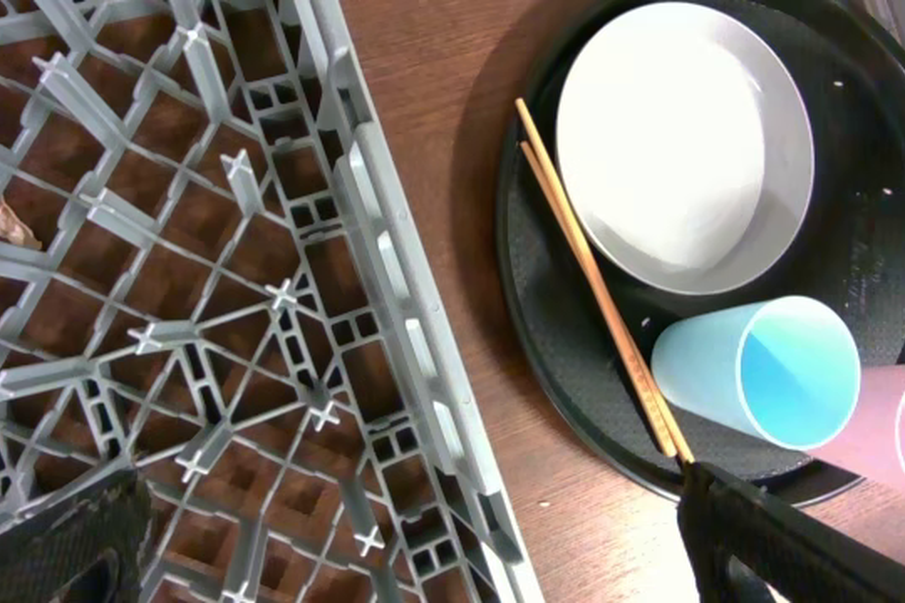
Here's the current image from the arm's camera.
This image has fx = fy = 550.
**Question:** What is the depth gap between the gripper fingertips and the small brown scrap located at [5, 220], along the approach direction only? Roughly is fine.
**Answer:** 190 millimeters.

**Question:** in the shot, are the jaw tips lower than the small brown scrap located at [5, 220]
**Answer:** Yes.

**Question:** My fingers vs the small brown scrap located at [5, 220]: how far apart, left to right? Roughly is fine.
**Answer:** Left 208 millimeters.

